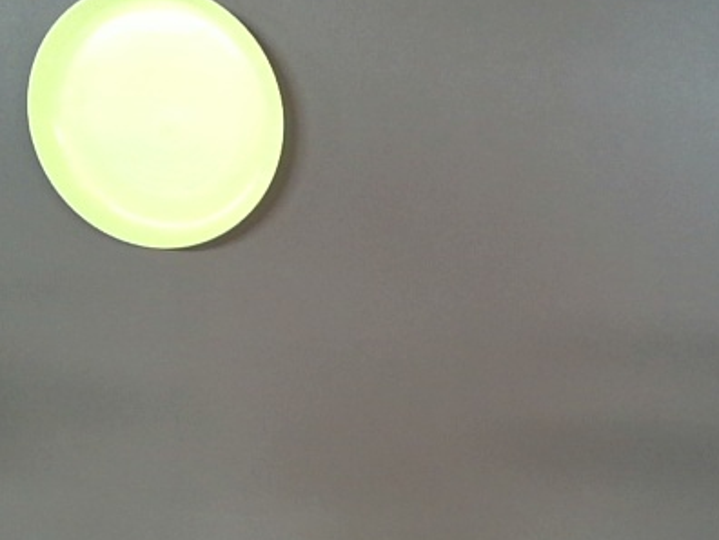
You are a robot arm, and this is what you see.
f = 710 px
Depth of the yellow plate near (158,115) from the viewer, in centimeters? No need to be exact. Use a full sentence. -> The distance between the lens and the yellow plate near (158,115) is 51 cm.
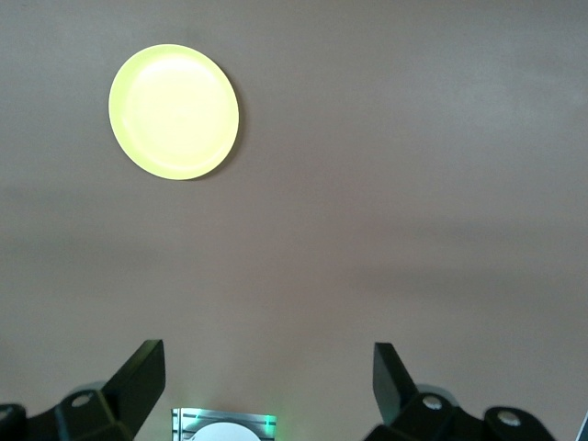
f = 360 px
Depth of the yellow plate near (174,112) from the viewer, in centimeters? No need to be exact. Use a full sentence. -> The distance between the lens and the yellow plate near (174,112) is 51 cm.
